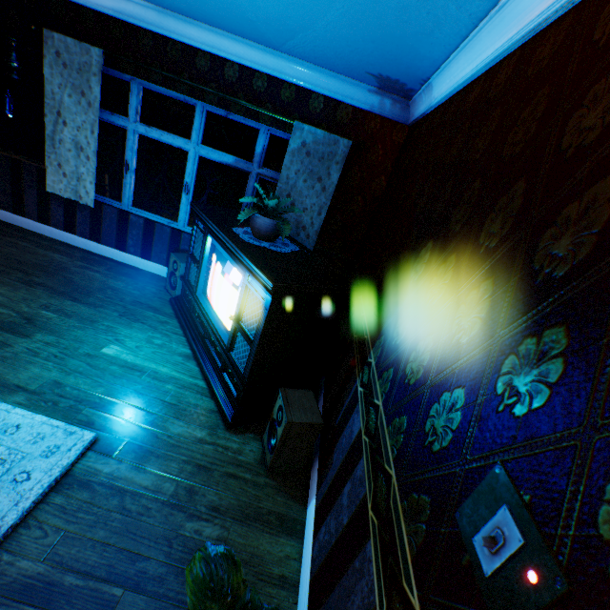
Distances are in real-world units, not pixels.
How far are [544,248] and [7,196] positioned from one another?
21.3 feet

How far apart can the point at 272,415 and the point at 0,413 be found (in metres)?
1.91

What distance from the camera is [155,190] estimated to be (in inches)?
461

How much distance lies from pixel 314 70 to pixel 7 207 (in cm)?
490

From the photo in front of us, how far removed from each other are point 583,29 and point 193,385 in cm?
328

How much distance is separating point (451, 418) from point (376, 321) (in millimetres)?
1236

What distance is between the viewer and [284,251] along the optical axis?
9.73 feet

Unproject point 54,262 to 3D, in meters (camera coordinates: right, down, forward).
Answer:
(-3.38, -0.57, 4.12)

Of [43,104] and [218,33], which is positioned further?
[43,104]

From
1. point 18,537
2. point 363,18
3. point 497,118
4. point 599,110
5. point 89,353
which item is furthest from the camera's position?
point 89,353

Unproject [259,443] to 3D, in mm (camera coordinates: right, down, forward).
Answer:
(-390, 1194, 2627)

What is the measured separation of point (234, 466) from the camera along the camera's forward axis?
2.37m

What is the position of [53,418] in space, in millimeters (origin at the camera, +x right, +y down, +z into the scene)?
(-1850, 839, 2246)

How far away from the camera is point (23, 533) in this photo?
1.65 meters

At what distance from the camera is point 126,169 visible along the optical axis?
14.0ft

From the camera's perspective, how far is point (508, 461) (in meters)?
0.71

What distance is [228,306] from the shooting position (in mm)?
3055

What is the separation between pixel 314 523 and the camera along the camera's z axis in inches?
79.1

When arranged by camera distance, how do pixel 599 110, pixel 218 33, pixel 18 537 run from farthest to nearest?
1. pixel 218 33
2. pixel 18 537
3. pixel 599 110

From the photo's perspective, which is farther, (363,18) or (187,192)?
(187,192)

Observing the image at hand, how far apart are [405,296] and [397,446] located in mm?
844

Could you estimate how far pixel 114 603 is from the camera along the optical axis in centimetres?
153

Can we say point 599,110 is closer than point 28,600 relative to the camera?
Yes
